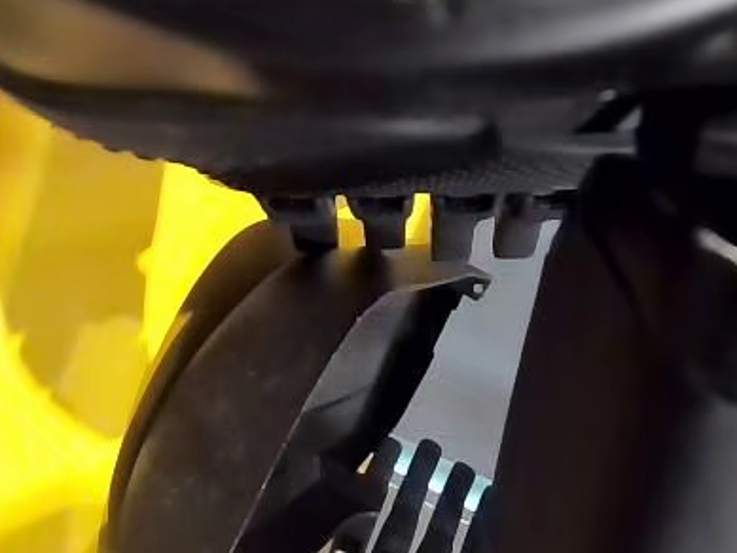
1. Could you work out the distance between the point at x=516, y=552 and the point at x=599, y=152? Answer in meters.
0.049
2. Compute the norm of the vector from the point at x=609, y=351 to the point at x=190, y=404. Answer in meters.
0.115
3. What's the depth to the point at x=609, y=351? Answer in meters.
0.056
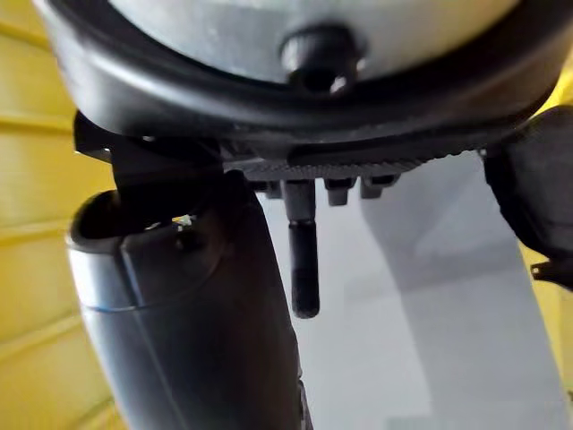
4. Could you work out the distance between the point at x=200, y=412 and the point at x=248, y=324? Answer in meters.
0.025
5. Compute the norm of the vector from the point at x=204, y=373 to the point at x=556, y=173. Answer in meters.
0.204
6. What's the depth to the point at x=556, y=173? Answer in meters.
0.154
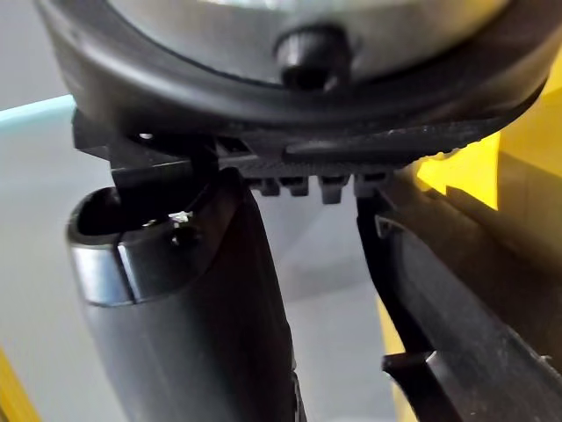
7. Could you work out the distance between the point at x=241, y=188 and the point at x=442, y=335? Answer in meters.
0.105
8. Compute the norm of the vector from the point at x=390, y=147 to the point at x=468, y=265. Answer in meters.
0.058
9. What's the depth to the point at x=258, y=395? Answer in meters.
0.067
